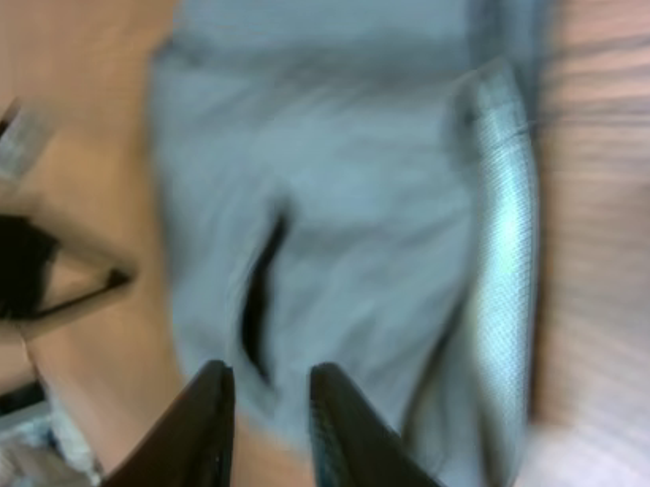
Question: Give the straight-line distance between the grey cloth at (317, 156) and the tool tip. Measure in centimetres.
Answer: 18.0

